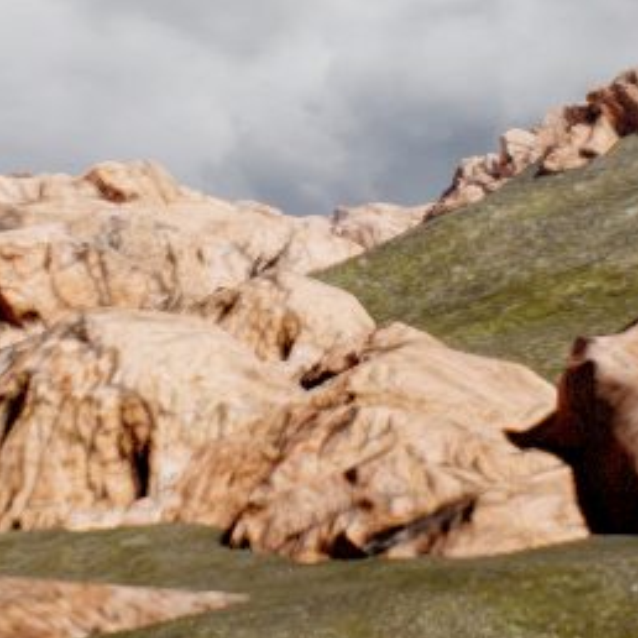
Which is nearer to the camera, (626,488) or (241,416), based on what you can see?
(626,488)

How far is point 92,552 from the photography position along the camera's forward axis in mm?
17687

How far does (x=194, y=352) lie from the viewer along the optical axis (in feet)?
80.9

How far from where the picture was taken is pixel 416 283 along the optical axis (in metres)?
80.4

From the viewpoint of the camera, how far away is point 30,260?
2969 inches

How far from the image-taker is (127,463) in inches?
875

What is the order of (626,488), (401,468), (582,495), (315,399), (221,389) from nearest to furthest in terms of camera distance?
(626,488) < (582,495) < (401,468) < (315,399) < (221,389)

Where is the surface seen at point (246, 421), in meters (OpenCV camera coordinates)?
(-1.94, 2.47, 22.08)

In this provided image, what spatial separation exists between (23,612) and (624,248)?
65525 mm

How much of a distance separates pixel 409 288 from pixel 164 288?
79.8 ft

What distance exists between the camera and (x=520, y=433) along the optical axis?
62.0ft

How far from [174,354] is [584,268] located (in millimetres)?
42384

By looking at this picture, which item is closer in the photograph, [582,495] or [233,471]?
[582,495]

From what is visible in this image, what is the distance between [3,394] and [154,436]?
582 cm

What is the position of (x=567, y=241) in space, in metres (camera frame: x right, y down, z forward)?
(24.40, -8.12, 78.40)

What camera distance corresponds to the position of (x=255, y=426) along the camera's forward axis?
65.6ft

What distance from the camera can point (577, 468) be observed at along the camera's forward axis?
541 inches

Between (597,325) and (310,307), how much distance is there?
12933 mm

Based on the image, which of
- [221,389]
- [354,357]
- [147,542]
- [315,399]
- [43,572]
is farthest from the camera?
[354,357]

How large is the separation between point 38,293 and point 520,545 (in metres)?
69.5

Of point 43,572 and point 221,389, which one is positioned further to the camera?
point 221,389

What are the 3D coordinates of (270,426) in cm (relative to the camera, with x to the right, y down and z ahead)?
(-114, 229, 1951)

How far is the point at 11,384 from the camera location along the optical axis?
25.0 meters
